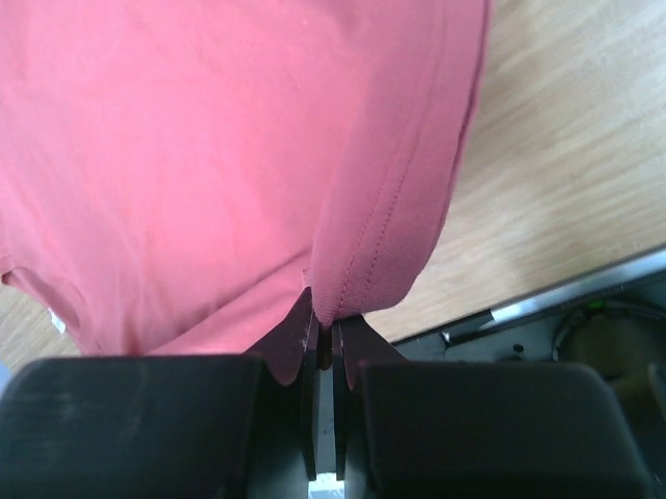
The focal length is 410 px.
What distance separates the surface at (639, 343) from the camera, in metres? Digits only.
0.183
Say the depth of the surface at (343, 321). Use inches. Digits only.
4.3
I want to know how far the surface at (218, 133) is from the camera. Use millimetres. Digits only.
299
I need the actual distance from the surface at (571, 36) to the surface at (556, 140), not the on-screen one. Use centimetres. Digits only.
4.8
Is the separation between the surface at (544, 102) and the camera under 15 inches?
Yes
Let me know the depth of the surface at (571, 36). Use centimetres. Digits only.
19.0
